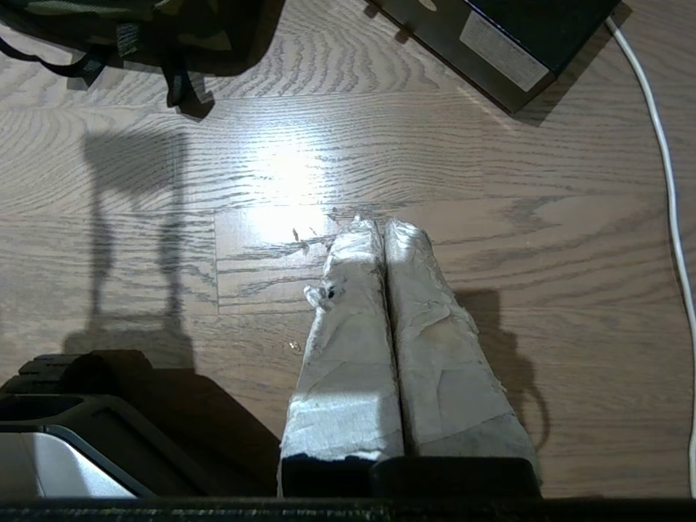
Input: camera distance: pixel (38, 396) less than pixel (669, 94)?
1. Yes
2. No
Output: 1
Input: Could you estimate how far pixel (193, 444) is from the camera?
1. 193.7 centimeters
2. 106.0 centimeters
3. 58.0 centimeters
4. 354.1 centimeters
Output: 3
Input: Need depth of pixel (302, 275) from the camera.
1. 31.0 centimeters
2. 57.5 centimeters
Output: 2
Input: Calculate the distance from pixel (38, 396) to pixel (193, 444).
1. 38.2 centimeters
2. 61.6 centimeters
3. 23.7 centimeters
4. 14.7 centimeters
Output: 3
